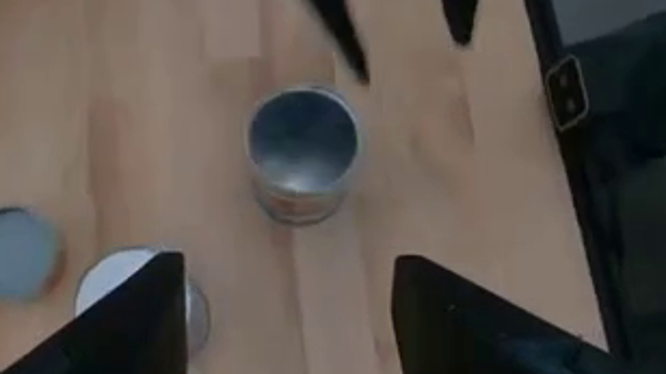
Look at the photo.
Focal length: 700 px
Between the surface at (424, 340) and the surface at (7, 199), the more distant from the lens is the surface at (7, 199).
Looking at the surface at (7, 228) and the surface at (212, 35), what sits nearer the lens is the surface at (7, 228).
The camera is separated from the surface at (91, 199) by 49 cm.
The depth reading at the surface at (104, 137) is 50 cm.
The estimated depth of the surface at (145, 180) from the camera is 49 cm.
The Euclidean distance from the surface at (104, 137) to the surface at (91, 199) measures 5 cm.
